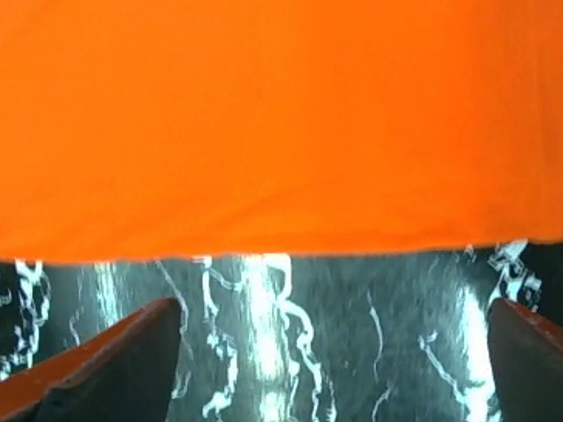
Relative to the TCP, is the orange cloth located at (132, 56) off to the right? no
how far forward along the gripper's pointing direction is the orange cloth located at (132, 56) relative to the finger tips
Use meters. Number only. 0.222
